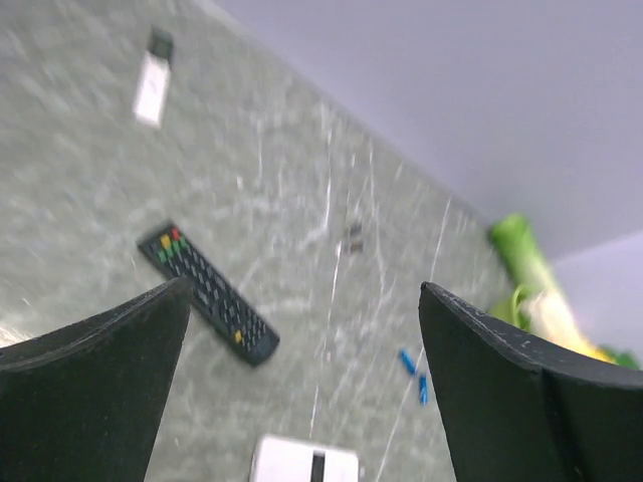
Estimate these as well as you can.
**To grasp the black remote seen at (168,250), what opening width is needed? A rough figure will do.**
Close to 4 centimetres.

